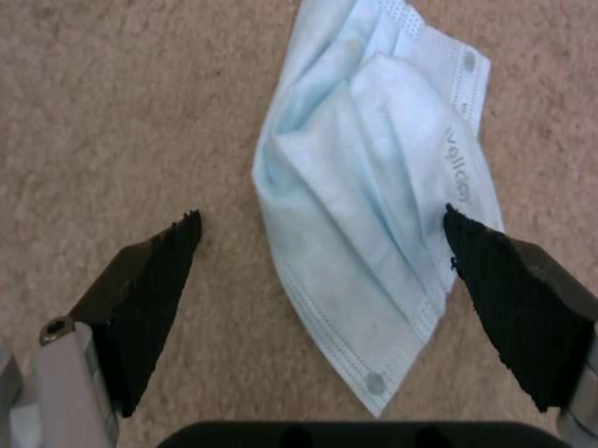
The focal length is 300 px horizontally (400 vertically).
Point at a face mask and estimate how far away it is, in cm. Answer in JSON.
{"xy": [366, 147], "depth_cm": 10.8}
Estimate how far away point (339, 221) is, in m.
0.11
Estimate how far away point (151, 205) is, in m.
0.12
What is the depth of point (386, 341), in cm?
11.1
